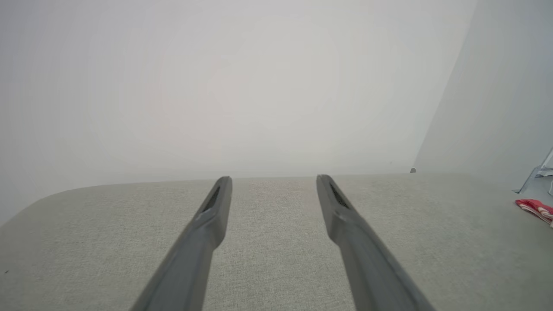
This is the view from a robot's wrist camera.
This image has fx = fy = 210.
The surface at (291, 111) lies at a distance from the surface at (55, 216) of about 51.4 centimetres.
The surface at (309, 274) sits 23.7 centimetres from the camera.
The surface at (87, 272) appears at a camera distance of 23.4 centimetres.
